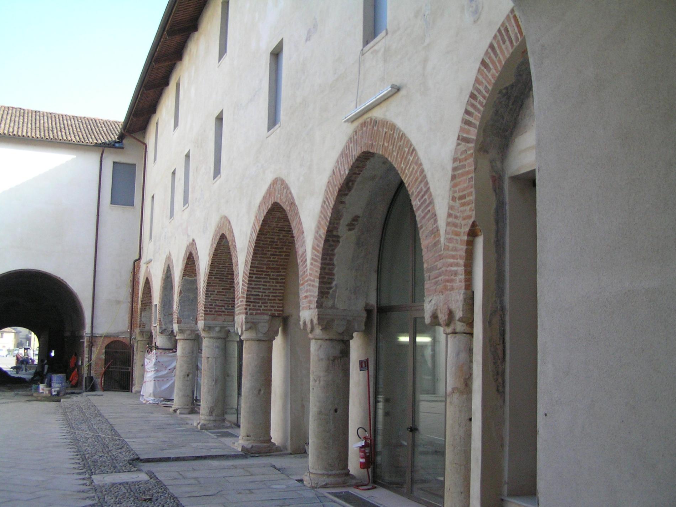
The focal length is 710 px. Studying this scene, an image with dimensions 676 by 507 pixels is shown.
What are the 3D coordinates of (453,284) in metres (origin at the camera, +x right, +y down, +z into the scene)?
(0.93, 0.25, 5.68)

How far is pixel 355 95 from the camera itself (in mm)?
7902

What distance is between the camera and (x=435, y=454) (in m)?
7.50

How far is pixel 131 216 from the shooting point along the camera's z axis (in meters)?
24.9

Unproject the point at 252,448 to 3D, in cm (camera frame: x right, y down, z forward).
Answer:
(-133, 303, 1098)

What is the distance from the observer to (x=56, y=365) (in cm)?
3285

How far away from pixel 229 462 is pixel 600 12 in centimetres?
879

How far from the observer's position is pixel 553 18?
3138 millimetres

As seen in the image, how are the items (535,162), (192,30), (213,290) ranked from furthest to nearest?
(192,30)
(213,290)
(535,162)

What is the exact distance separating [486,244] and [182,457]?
665 cm

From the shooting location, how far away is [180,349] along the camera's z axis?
1627 cm

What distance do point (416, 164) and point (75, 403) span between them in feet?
51.9

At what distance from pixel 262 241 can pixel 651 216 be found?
8.75 m

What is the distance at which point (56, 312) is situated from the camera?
109 feet

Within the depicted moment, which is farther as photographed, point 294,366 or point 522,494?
point 294,366

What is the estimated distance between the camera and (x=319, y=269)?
28.0 ft

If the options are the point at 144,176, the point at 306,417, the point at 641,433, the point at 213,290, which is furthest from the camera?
the point at 144,176

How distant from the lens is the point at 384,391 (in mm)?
8773

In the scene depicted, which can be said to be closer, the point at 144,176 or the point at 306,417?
the point at 306,417

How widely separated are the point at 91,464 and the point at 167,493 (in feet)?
7.61

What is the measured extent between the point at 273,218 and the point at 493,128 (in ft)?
19.0

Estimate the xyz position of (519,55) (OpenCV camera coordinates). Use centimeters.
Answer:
(130, -143, 509)

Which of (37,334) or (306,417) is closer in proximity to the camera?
(306,417)
